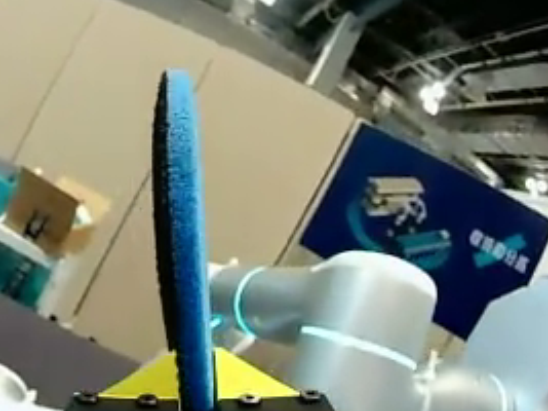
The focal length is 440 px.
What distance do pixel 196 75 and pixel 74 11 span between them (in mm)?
821

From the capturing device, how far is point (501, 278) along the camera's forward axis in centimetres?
168.2

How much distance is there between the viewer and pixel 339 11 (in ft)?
24.855

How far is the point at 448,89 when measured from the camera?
316.34 inches

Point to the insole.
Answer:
(179, 239)

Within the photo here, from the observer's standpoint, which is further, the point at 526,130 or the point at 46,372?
the point at 526,130

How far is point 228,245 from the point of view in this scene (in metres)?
2.203

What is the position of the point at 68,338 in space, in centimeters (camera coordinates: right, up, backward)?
(-49.7, -33.7, -95.5)

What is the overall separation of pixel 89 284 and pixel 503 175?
8.918 metres

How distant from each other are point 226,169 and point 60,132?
949 millimetres

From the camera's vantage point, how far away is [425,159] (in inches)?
73.76

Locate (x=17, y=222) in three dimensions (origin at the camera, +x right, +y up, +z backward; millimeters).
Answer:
(-966, -76, -1442)

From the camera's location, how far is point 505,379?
473mm

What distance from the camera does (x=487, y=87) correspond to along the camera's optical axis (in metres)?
7.141

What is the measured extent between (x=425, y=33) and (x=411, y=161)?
20.928 ft

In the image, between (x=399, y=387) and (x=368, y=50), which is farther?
(x=368, y=50)

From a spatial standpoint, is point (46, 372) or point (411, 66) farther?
point (411, 66)

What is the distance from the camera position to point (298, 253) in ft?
7.212
